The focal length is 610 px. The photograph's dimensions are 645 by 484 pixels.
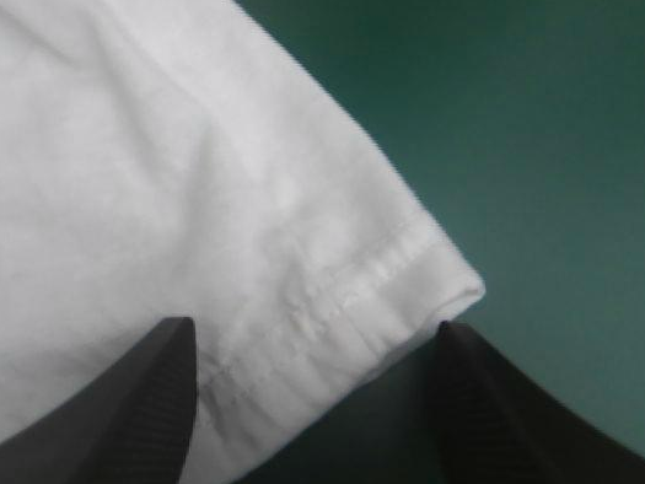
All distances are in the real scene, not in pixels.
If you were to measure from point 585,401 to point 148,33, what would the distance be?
0.12m

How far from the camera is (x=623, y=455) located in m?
0.08

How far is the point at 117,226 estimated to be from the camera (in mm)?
132

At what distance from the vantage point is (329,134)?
0.446 feet

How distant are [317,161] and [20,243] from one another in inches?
2.64

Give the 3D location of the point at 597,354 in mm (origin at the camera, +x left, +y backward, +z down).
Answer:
(-56, -127, 23)

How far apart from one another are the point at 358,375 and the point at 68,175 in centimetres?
7.7

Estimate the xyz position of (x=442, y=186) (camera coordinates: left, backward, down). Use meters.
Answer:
(-0.027, -0.135, -0.012)

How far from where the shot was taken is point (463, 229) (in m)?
0.13

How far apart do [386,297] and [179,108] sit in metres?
0.06

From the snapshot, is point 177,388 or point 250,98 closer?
point 177,388

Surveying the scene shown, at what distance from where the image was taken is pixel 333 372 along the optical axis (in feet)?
0.41

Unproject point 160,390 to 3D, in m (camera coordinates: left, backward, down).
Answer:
(0.026, -0.098, 0.024)

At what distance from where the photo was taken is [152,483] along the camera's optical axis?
9.7cm

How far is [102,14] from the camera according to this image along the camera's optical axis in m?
0.14

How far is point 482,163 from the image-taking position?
0.14 m

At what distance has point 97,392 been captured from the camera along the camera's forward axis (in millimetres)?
90

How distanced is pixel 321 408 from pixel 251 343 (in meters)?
0.02

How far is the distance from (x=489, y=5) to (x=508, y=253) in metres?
0.06

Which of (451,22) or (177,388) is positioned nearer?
(177,388)
